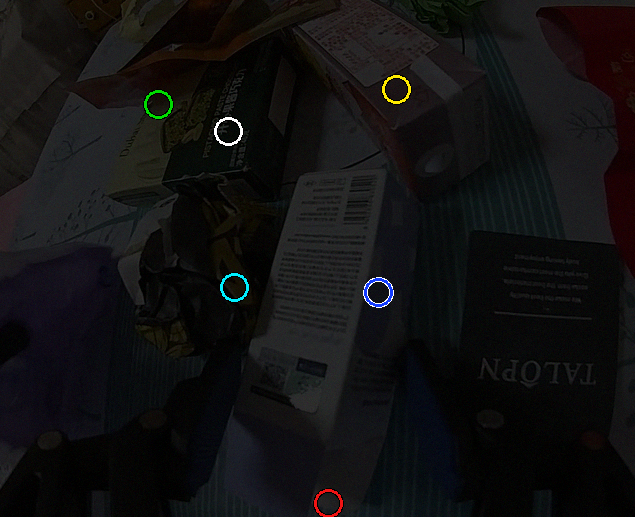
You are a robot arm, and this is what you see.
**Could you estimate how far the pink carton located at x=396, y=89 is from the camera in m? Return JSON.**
{"result_m": 0.106}

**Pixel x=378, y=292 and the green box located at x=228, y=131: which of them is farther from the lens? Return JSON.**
{"result": "green box located at x=228, y=131"}

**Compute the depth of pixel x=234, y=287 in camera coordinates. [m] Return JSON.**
{"result_m": 0.112}

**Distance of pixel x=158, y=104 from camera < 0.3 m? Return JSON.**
{"result": true}

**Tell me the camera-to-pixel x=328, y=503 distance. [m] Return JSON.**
{"result_m": 0.100}

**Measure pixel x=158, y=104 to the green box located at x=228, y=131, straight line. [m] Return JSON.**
{"result_m": 0.074}

